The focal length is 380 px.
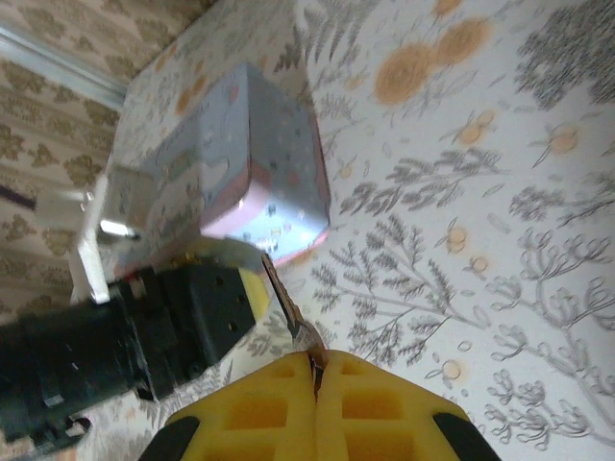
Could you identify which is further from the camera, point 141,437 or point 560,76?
point 141,437

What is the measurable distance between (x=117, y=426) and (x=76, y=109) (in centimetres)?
63.5

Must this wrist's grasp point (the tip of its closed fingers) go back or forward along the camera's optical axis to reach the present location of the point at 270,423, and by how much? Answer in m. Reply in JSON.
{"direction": "back", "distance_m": 0.020}

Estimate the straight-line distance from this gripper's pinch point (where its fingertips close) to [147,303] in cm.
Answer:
12.5

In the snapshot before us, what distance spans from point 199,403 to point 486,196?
17.9 cm

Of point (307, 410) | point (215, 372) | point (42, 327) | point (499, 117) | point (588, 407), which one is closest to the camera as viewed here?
point (307, 410)

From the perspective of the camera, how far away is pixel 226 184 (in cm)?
21.4

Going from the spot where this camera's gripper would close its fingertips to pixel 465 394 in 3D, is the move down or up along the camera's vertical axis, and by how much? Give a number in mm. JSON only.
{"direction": "down", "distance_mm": 43}

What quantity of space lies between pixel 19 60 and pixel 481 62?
0.820 m

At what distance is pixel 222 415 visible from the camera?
0.213 feet

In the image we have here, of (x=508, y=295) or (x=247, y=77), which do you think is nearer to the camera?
(x=508, y=295)

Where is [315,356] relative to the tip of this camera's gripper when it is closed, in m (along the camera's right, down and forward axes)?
(0.000, -0.007, -0.007)

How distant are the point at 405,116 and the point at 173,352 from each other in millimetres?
201

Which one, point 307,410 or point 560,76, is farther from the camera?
point 560,76

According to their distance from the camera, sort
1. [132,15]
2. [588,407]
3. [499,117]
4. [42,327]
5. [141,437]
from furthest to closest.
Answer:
[132,15]
[141,437]
[499,117]
[42,327]
[588,407]

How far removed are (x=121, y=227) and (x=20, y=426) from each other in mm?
99

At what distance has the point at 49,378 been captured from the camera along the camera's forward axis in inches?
6.55

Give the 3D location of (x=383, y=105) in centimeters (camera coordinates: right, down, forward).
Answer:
(5.2, -8.9, 26.6)

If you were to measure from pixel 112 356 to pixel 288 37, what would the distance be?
332 millimetres

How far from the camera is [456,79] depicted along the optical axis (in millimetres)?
230

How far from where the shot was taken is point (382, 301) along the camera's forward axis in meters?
0.224

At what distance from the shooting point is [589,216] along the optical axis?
0.164 metres

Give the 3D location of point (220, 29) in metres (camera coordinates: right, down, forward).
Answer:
(-0.122, -0.273, 0.506)

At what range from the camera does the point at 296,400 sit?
0.069 meters

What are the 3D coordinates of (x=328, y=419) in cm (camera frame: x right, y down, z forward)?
(0.3, 3.2, 6.3)

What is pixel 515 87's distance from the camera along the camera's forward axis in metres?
0.203

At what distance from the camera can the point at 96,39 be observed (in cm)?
67.3
